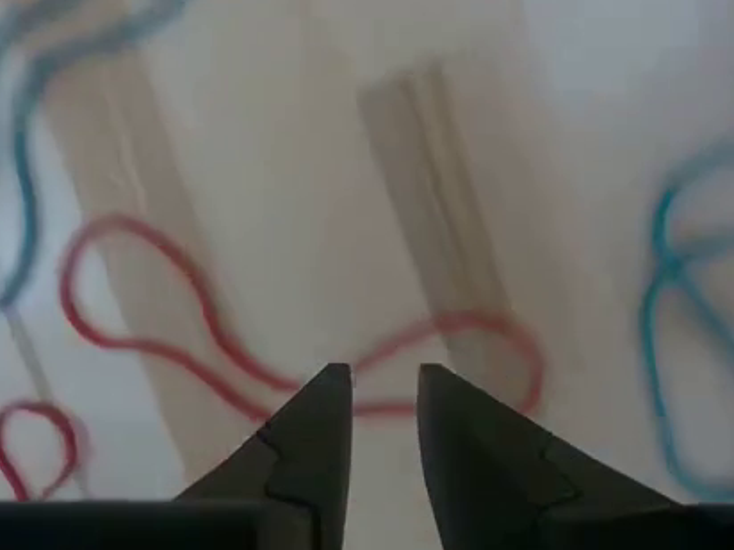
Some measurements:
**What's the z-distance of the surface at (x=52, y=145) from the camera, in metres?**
0.170 m, roughly.

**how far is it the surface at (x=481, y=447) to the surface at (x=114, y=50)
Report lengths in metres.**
That's roughly 0.149 m.

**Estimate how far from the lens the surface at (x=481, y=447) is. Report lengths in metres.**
0.074 m from the camera.

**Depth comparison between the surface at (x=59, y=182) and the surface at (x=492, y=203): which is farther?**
I'd go with the surface at (x=59, y=182).

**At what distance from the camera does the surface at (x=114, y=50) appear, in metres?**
Approximately 0.160 m.

